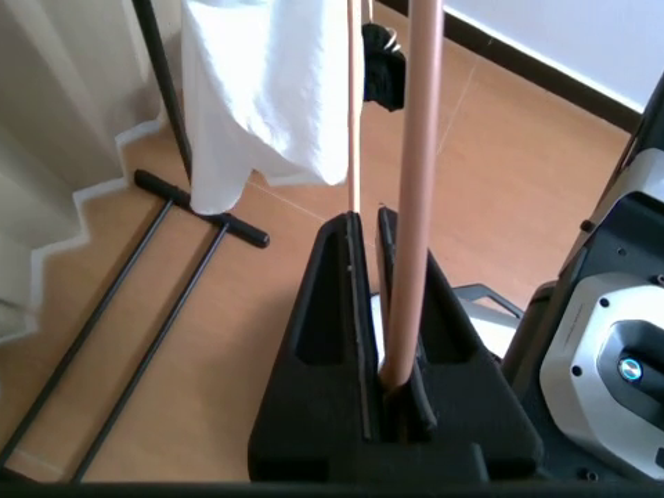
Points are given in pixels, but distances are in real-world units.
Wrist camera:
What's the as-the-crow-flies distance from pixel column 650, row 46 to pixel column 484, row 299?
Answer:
approximately 0.95 m
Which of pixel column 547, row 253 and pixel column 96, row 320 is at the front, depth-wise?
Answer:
pixel column 96, row 320
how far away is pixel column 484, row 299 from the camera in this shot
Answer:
approximately 1.07 m
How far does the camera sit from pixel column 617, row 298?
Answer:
approximately 0.35 m
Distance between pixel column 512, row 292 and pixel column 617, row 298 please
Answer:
approximately 1.02 m
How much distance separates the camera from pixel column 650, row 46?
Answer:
approximately 1.31 m
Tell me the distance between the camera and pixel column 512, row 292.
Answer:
approximately 1.32 m
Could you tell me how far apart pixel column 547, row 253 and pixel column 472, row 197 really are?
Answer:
approximately 0.29 m
